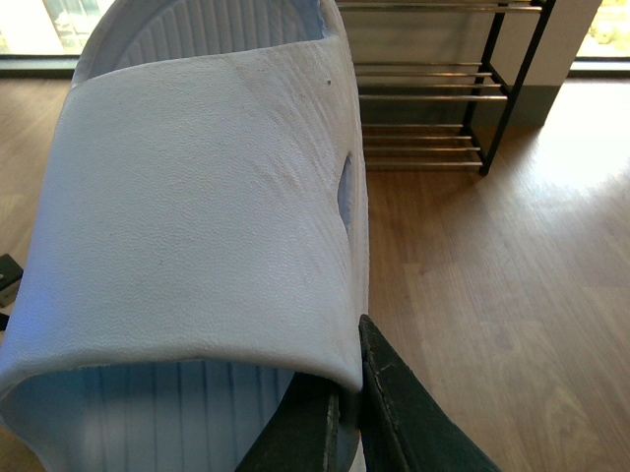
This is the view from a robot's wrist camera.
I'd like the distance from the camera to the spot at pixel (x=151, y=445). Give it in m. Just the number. 0.112
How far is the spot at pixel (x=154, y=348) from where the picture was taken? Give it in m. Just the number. 0.059
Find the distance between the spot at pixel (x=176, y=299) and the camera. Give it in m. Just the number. 0.062
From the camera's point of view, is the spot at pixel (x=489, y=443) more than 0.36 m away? Yes.
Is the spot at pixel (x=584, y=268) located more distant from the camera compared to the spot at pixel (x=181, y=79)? Yes.
